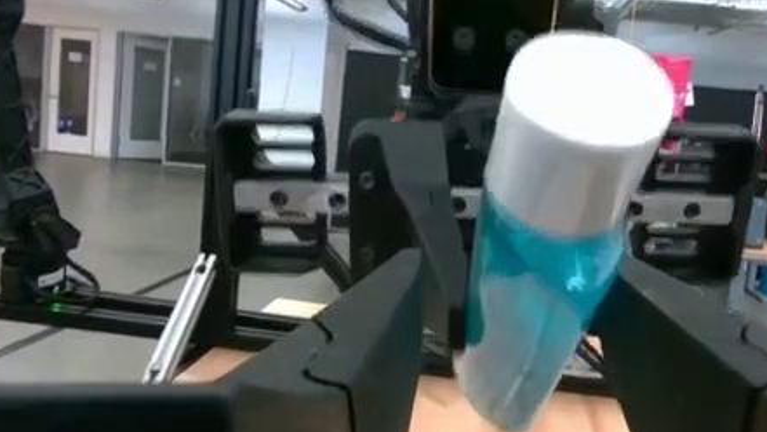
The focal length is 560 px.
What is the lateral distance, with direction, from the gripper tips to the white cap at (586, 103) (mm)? right: 7
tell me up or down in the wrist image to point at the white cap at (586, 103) up
